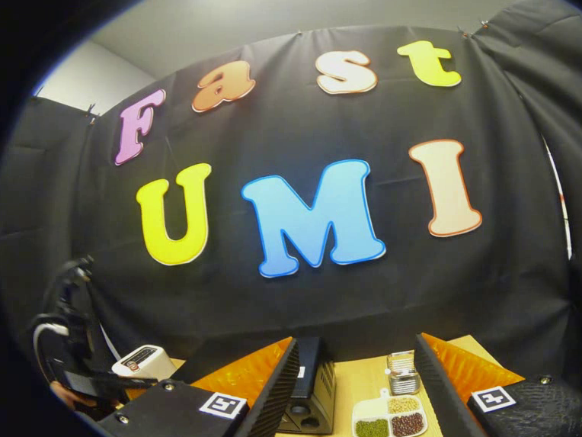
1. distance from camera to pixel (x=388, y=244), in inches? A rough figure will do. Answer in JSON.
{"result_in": 23}
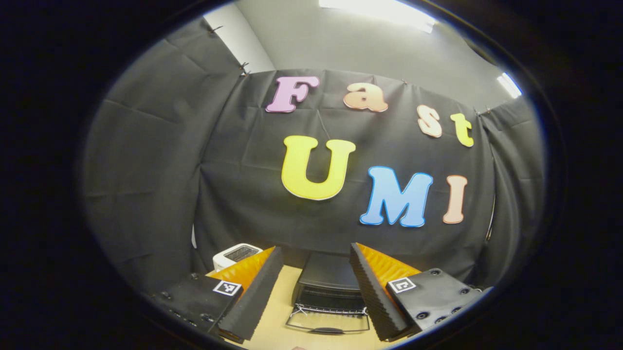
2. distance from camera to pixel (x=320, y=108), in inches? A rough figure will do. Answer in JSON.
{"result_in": 32}
